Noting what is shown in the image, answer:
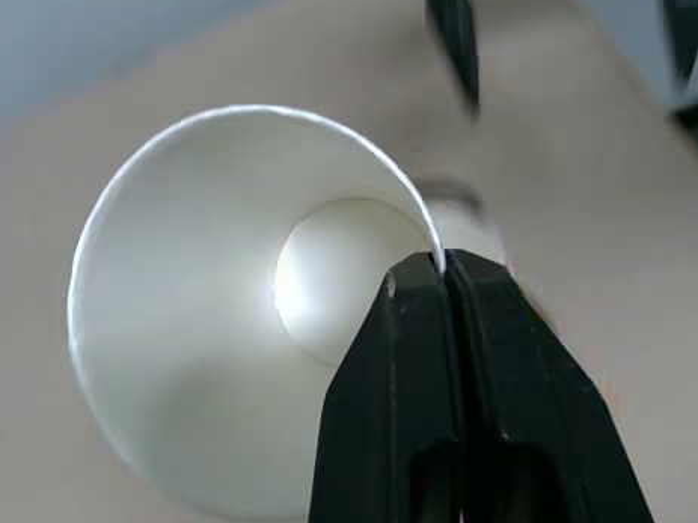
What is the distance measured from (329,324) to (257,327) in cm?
2.0

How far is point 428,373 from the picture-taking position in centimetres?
6.5

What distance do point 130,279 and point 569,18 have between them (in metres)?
0.438

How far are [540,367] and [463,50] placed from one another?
0.171 m

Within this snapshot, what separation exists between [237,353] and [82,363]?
5.2 cm

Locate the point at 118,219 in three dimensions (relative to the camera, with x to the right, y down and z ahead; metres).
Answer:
(-0.043, -0.008, 0.112)

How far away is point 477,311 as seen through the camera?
0.072m

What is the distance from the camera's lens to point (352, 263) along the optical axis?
16.2 centimetres

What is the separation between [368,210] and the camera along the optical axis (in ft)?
0.522

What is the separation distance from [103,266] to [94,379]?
0.068 ft

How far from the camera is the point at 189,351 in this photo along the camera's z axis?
13.9cm

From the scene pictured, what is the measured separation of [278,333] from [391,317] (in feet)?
0.330

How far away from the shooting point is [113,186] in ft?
0.343

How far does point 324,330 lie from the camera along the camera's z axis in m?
0.168

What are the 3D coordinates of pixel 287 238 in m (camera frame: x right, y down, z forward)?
(-0.017, -0.006, 0.166)

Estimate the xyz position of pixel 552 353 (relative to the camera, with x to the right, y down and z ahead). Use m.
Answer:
(0.023, 0.010, 0.067)

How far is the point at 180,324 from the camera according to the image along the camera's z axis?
0.138 metres

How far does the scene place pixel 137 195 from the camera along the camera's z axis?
0.112 m

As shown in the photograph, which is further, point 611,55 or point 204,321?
point 611,55
